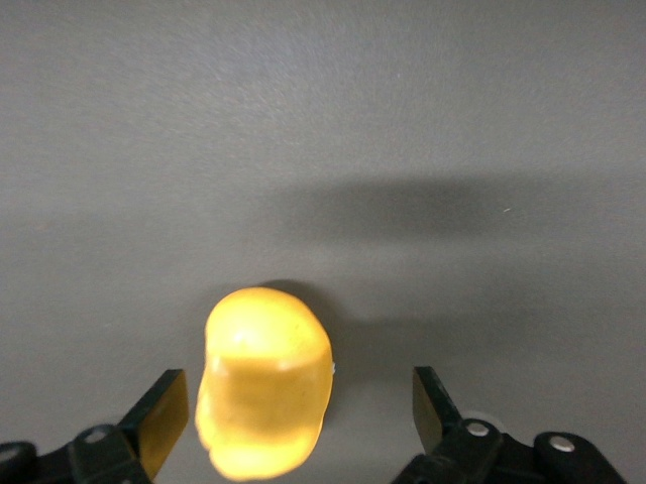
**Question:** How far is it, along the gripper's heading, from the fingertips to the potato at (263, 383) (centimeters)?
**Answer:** 0.7

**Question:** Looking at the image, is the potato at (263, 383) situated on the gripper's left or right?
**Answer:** left

